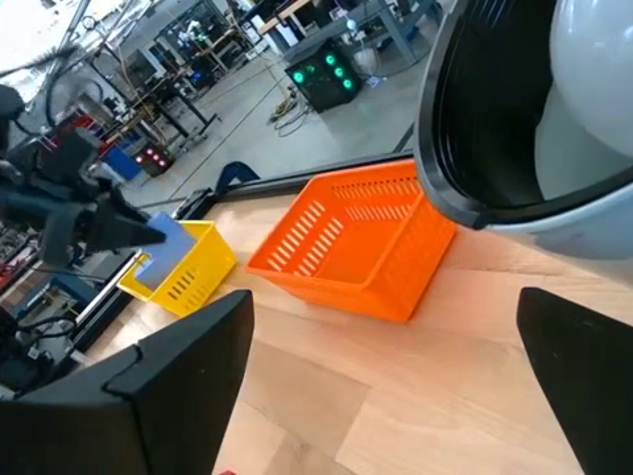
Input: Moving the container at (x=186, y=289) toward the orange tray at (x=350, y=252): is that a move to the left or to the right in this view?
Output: right
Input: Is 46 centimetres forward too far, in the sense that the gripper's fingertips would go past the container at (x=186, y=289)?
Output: yes
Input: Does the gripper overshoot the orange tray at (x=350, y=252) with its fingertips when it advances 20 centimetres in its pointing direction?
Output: no
